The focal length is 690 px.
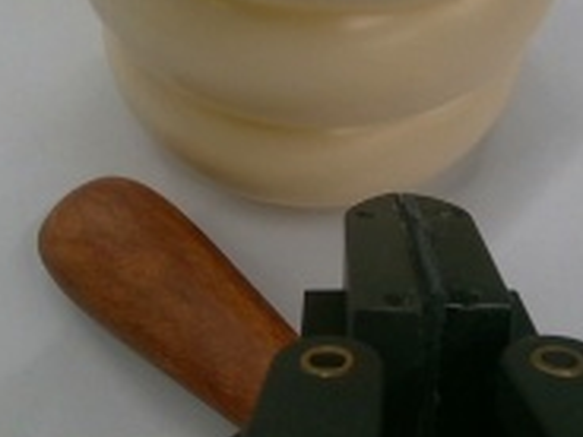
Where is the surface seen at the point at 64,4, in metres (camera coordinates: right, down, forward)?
(-0.064, -0.061, 0.203)

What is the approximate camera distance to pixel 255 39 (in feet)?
0.40

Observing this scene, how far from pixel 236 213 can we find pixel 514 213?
0.07m

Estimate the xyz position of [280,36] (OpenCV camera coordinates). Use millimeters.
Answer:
(-2, -31, 119)

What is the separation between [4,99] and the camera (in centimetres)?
18.8

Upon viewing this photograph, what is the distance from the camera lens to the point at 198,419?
0.496ft

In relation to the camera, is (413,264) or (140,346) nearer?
(413,264)

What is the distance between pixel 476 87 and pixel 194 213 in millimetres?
75

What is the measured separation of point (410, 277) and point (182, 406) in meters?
0.08

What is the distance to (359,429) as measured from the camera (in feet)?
0.20

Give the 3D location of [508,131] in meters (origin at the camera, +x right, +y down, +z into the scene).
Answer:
(0.059, -0.024, 0.185)

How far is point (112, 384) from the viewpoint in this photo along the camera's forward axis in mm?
155

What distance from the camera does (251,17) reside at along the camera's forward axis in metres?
0.12

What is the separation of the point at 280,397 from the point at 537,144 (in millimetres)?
139

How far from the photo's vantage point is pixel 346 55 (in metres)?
0.12

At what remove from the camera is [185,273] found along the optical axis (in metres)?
0.15

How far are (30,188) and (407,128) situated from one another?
3.77 inches

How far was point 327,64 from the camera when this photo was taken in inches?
4.82

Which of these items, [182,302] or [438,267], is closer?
[438,267]

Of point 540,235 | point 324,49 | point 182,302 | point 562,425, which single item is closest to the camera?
point 562,425

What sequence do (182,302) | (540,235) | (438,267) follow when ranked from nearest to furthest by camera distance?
(438,267)
(182,302)
(540,235)

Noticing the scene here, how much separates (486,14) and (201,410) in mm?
100

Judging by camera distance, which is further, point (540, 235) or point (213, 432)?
point (540, 235)
